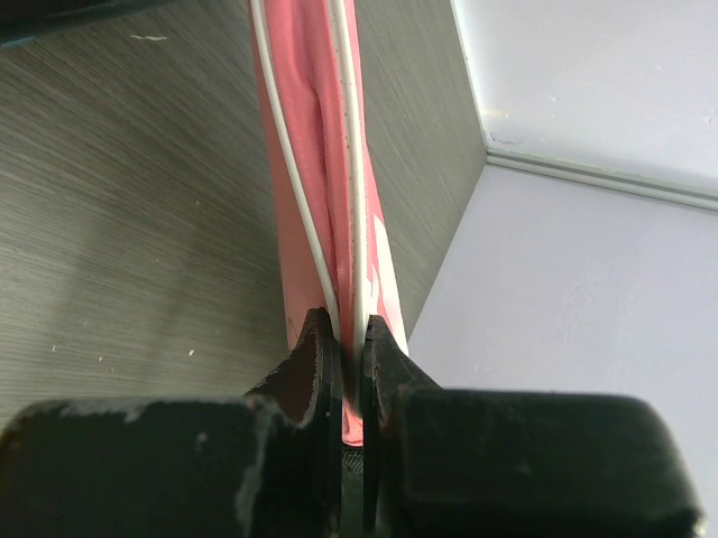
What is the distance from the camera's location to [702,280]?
720 mm

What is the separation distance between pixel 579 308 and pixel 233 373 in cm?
62.0

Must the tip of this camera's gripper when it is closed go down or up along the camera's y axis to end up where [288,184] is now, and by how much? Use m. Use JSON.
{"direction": "up", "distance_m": 0.043}

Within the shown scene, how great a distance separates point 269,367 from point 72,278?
245 millimetres

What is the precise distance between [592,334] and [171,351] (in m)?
0.687

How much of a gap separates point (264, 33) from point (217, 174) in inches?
9.33

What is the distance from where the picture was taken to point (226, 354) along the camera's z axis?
0.414m

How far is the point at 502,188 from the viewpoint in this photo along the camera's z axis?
0.898 m

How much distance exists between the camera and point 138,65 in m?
0.264

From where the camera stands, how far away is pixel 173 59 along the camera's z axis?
0.923 ft

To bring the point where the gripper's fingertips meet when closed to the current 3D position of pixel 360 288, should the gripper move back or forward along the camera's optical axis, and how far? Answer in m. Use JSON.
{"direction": "back", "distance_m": 0.026}

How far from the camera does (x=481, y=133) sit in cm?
82.0

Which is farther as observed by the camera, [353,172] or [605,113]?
[605,113]

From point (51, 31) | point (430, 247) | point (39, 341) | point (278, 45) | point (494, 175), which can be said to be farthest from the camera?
point (494, 175)

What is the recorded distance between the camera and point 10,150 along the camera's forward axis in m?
0.224

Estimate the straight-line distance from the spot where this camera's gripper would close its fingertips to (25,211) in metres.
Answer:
0.207

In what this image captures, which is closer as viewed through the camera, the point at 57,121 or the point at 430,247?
the point at 57,121

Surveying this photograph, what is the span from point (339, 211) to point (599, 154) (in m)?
0.802

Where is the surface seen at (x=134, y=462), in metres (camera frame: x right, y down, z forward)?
(-0.016, 0.014, 0.031)

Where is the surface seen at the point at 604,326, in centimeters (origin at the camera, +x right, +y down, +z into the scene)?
(42.1, 9.5, 75.4)

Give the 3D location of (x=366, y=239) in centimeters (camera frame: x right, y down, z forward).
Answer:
(0.2, -0.9, 12.4)

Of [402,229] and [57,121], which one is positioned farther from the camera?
[402,229]

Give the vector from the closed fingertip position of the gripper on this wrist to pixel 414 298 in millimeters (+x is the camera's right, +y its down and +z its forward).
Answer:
(101, 31, 644)

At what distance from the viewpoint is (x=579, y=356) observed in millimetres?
754

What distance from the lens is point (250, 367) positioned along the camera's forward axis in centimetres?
45.1

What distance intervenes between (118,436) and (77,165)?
0.275m

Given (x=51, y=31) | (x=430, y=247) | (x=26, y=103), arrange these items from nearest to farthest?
(x=51, y=31) → (x=26, y=103) → (x=430, y=247)
